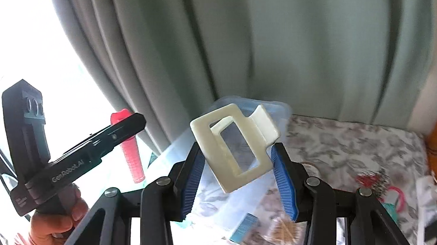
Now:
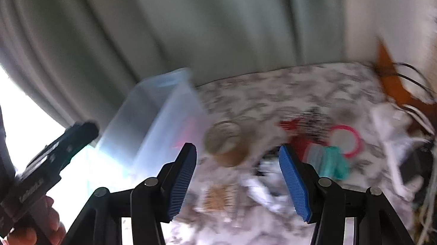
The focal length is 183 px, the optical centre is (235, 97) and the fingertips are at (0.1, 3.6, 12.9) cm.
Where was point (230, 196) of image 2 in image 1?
[299, 230]
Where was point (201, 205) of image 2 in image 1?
[269, 234]
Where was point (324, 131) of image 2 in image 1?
[385, 190]
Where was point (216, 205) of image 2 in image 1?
[283, 236]
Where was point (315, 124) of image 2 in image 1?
[382, 183]
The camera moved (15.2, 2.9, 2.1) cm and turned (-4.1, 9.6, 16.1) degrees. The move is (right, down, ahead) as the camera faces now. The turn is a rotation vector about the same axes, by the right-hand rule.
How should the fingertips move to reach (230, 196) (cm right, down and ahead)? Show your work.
Match in image 1: (299, 230)
Lens distortion: too large to triangulate
Estimated depth ≈ 29.4 cm
Right of the camera ≈ -0.9 cm
Down from the camera ≈ 17.7 cm
From the fingertips = (right, down, depth) - fingertips = (-0.9, 17.7, 29.4) - (0.1, 3.6, 12.9) = (-1.0, 14.1, 16.5) cm
Would closing now pinch that exact spot? no
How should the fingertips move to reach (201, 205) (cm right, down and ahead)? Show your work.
Match in image 1: (269, 234)
Lens distortion: too large to triangulate
Estimated depth ≈ 29.1 cm
Right of the camera ≈ -6.4 cm
Down from the camera ≈ 20.0 cm
From the fingertips = (right, down, depth) - fingertips = (-6.4, 20.0, 29.1) - (0.1, 3.6, 12.9) = (-6.5, 16.4, 16.2) cm
Would closing now pinch that exact spot? no
